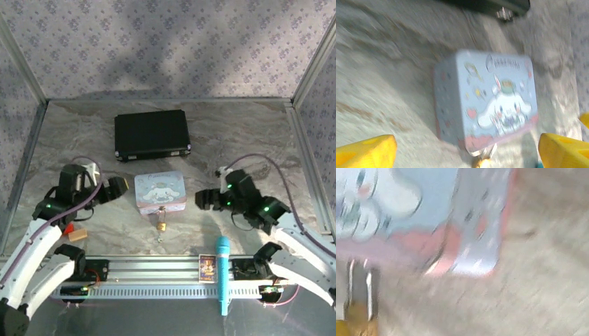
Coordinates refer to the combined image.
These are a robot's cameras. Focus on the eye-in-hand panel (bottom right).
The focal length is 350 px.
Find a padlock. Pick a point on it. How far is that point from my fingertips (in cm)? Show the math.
Where the fingertips would meet: at (490, 335), depth ≈ 9.3 cm
Padlock: at (360, 323), depth ≈ 24.9 cm
Ahead = object depth - fingertip depth = 24.9 - 9.3 = 15.6 cm
Right of the fingertips ≈ -9.1 cm
Down from the fingertips ≈ 5.1 cm
Straight-line distance = √(ahead² + right² + down²) = √(15.6² + (-9.1)² + 5.1²) = 18.8 cm
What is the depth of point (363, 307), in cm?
25.7
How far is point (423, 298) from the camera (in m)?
0.255
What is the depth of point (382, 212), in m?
0.192
